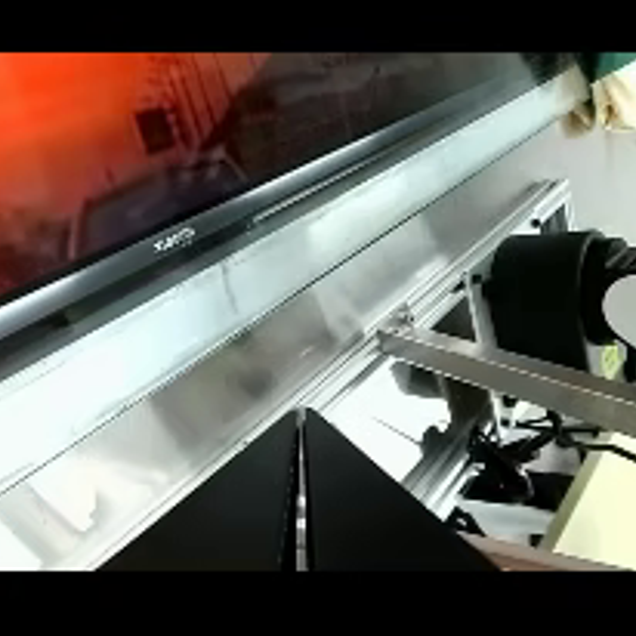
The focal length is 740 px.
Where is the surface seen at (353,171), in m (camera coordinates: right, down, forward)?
(0.024, -0.100, 0.505)

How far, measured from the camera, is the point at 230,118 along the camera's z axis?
16.34 inches

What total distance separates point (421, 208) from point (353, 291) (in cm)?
10.7

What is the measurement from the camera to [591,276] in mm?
555

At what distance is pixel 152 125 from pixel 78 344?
0.120m

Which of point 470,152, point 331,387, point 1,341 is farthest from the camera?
point 470,152

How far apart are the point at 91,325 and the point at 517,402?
409mm

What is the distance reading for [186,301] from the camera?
37.6cm

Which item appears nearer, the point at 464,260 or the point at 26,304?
the point at 26,304

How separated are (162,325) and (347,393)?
0.143 m

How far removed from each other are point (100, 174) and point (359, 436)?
234 mm

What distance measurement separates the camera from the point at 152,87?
372 mm

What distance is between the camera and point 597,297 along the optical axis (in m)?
0.550

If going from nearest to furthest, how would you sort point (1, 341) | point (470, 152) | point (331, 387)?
point (1, 341), point (331, 387), point (470, 152)

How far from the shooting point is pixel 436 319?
540 mm

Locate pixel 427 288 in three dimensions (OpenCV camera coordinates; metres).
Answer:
(0.081, -0.022, 0.550)

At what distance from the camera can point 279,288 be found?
431 mm

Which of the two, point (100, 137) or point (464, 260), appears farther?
point (464, 260)

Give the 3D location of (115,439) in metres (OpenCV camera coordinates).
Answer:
(-0.094, 0.057, 0.343)

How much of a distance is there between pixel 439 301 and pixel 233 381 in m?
0.201

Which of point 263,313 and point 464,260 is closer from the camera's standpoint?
point 263,313

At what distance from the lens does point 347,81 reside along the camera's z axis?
0.500 m

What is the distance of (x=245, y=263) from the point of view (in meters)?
0.410
